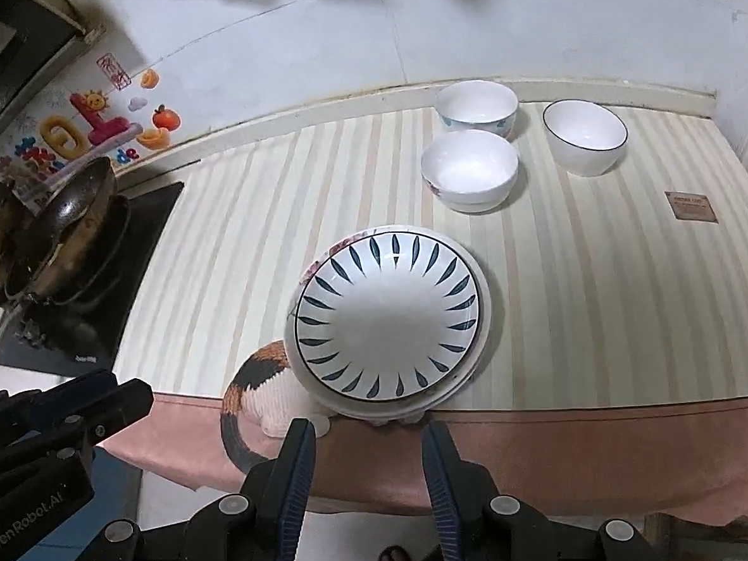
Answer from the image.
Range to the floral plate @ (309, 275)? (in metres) around 0.42 metres
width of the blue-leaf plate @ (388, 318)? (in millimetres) around 206 millimetres
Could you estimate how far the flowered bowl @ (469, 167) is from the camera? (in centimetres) around 46 centimetres
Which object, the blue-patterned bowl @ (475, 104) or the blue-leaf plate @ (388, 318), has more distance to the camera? the blue-patterned bowl
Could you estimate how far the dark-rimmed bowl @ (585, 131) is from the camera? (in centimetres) around 44 centimetres
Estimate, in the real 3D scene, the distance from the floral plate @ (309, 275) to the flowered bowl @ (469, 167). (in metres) around 0.25 metres
